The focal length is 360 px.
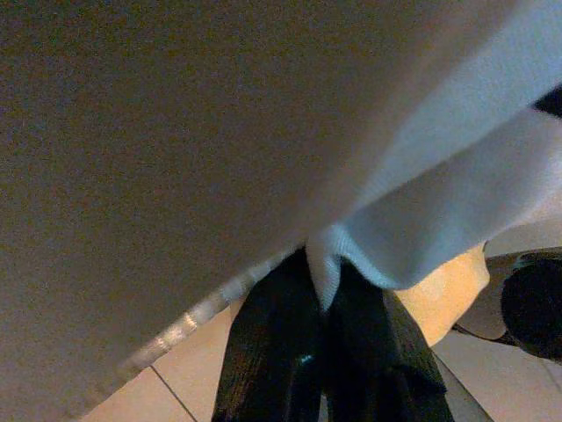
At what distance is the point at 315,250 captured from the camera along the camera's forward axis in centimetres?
7.0

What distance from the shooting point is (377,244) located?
0.228ft

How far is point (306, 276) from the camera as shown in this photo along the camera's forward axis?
0.069 m

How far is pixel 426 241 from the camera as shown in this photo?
6.4cm

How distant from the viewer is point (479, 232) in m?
0.062

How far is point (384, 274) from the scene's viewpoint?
0.068m

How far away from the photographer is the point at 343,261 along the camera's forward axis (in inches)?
2.90

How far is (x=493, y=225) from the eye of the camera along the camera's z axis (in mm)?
64

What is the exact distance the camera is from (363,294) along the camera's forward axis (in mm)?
71
